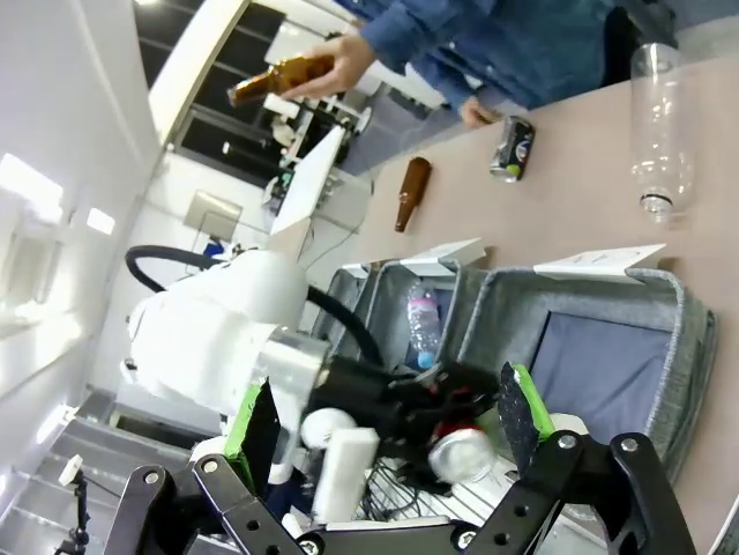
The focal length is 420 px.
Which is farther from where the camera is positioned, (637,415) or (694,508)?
(637,415)

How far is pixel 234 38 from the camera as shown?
4585mm

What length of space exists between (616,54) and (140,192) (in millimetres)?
5566

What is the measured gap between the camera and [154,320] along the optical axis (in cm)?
35.4

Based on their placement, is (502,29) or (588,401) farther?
(502,29)

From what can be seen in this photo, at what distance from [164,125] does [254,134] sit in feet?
4.080

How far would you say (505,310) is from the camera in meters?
0.545

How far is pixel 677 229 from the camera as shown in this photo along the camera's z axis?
0.389 m

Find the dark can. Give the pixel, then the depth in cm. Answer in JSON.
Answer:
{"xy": [512, 148], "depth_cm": 68.0}

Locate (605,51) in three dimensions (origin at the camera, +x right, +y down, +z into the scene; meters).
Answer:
(0.450, -0.445, 0.626)

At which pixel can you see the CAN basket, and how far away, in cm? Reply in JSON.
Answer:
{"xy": [681, 347], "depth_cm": 27.5}

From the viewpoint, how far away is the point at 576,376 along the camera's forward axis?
1.513 feet

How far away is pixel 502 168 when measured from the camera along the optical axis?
2.220 ft

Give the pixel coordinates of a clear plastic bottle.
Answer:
(655, 127)

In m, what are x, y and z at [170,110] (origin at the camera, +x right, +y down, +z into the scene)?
(-2.417, -2.129, 4.450)

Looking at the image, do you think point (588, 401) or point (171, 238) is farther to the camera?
point (171, 238)

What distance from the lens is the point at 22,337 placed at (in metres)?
2.416

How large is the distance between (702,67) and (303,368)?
610 millimetres

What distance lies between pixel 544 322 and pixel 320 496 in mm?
392

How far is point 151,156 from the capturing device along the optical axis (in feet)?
15.950
